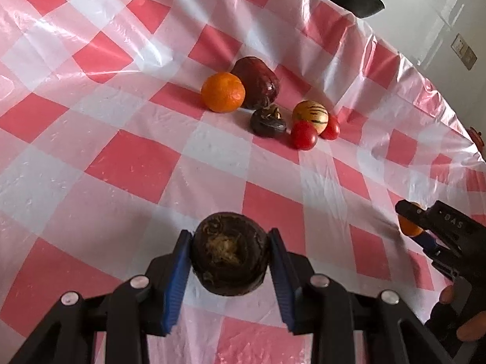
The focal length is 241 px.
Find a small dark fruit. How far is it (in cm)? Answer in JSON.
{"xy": [267, 122], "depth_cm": 24.5}
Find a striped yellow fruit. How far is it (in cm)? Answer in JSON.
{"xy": [310, 112], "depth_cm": 27.5}
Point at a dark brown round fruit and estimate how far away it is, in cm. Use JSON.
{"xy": [229, 258], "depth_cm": 10.1}
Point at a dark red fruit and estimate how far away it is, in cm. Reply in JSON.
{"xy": [257, 82], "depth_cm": 25.9}
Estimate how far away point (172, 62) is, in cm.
28.1
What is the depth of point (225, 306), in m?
0.120
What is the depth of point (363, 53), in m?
0.246
